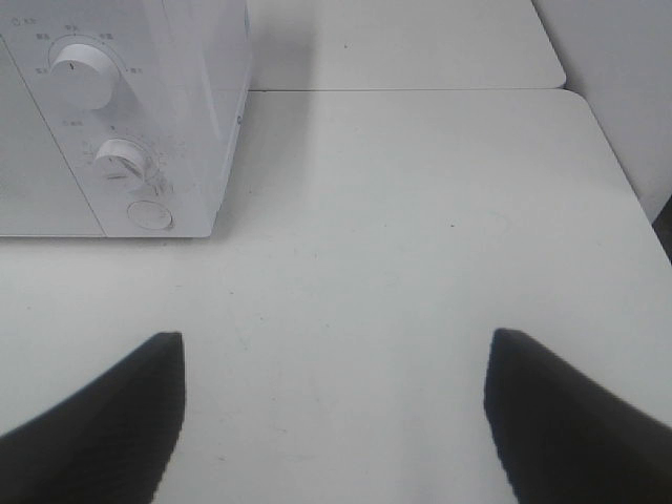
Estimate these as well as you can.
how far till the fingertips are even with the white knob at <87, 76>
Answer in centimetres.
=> 23.6
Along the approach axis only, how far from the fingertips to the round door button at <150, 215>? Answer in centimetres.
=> 32.0
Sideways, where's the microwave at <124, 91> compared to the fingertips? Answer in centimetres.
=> left 13.4
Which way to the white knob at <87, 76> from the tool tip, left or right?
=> left
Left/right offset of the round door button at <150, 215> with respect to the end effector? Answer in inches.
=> left 5.9
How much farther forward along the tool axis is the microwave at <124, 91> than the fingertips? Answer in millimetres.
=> 261
